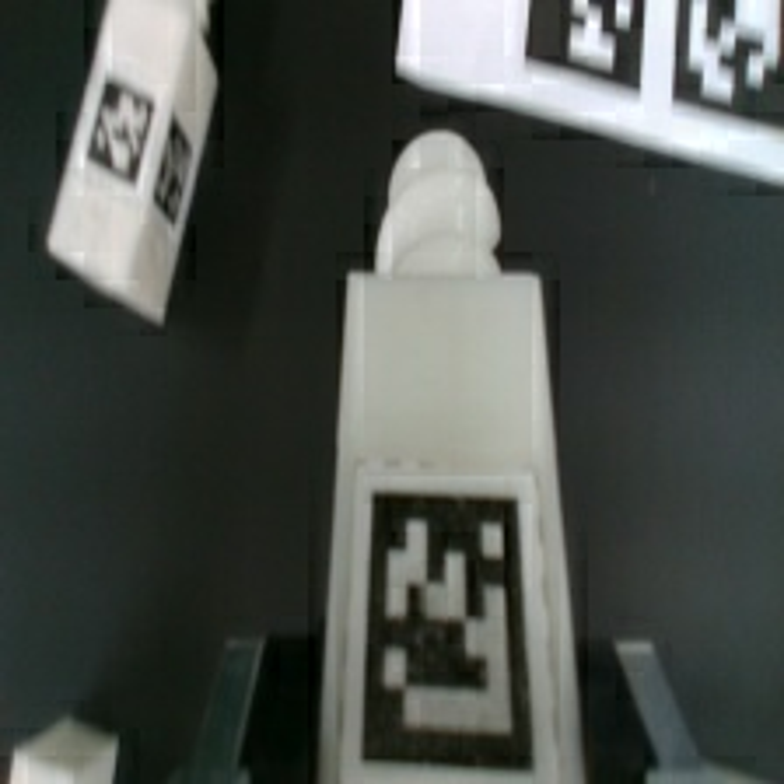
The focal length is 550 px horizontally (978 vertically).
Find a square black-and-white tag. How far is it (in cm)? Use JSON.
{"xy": [124, 120], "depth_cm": 19.9}
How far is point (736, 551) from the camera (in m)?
0.21
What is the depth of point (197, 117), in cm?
22.1
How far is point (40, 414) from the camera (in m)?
0.22
